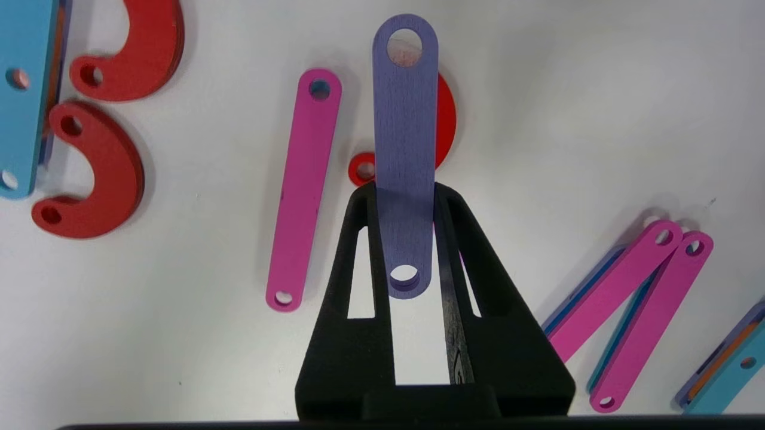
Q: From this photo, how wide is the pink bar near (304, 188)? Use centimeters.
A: around 2.0 centimeters
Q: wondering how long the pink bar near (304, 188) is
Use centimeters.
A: around 13.0 centimeters
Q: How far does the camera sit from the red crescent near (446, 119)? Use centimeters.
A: around 18.7 centimeters
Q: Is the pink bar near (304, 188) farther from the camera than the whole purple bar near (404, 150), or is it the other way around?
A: the pink bar
